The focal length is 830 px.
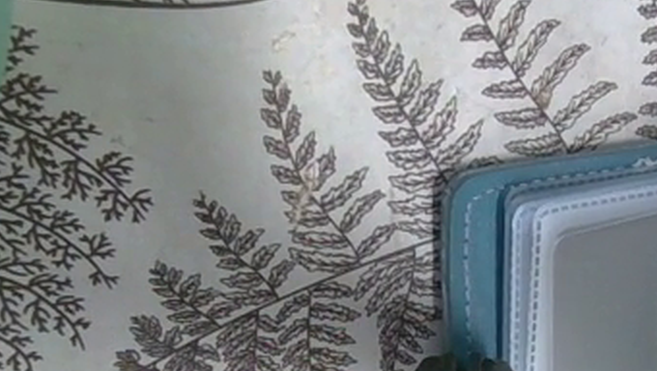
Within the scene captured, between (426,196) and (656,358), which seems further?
(656,358)

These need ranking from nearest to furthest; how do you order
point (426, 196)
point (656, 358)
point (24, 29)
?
point (24, 29)
point (426, 196)
point (656, 358)

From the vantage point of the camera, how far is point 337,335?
0.464 ft

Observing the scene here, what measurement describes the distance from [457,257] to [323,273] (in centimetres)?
2.3

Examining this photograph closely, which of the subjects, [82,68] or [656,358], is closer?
[82,68]

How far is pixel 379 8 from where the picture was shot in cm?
13.1

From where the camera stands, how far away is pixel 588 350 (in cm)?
15.3

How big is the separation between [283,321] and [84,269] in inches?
1.24

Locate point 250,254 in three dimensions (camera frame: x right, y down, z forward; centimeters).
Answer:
(-1.2, 1.1, 13.3)

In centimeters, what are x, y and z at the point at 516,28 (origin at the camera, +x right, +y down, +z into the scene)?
(3.2, -2.6, 13.9)

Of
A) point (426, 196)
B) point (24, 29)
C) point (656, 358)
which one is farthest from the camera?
point (656, 358)

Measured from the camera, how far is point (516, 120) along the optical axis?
0.471 ft

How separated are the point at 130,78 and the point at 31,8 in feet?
0.046

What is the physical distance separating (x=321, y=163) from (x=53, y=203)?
38 millimetres

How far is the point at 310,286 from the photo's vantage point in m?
0.138

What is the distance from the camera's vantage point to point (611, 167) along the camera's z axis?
0.151 m

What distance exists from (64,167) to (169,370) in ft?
0.114

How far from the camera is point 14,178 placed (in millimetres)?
119

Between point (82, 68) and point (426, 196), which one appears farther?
point (426, 196)

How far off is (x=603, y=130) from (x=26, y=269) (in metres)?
0.099

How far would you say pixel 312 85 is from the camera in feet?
0.426

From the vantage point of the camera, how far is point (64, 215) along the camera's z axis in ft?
0.402

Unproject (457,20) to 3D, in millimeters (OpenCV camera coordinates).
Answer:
(21, -26, 135)
